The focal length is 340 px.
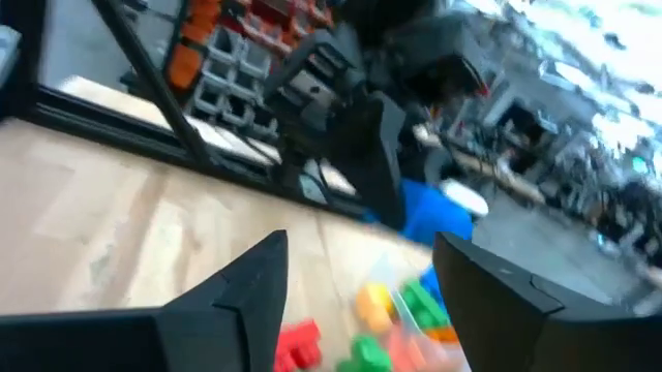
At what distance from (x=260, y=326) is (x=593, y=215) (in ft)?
19.080

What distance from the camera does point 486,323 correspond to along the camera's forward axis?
7.7 cm

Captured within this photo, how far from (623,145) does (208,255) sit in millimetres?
5716

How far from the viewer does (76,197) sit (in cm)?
35.1

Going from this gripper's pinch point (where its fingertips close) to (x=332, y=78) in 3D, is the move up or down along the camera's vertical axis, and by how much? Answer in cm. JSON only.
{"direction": "up", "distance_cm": 8.6}

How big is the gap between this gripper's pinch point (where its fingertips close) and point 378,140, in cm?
10.0

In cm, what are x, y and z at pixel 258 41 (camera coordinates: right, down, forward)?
(-42.6, -82.8, 189.1)

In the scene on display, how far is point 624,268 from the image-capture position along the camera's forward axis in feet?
14.894

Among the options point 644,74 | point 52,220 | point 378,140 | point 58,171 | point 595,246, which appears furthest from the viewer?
point 595,246

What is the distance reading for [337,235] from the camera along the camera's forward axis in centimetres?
55.2

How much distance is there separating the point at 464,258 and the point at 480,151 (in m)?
2.826

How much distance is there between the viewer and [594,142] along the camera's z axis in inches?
178.86

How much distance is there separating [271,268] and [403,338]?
1.070 ft

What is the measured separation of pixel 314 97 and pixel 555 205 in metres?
5.723

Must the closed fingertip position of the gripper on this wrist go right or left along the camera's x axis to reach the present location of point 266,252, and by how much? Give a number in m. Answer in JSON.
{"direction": "left", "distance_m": 0.028}

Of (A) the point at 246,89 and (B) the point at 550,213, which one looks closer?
(A) the point at 246,89

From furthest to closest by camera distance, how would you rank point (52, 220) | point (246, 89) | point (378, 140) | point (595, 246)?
point (595, 246) → point (246, 89) → point (52, 220) → point (378, 140)

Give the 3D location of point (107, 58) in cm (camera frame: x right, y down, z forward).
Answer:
(-158.7, -90.9, 232.6)

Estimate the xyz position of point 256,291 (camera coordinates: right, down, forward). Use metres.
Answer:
(-0.016, 0.022, 0.070)

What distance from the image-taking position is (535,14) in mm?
4336

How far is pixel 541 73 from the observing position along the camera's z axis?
178.00 inches

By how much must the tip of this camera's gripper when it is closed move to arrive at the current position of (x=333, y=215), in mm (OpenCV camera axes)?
(-10, 30, 487)

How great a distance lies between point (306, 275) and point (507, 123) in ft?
16.985

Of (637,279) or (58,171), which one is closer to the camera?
(58,171)

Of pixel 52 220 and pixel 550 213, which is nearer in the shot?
pixel 52 220

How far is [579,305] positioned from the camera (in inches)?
2.43

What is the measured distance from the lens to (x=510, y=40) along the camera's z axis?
14.824 feet
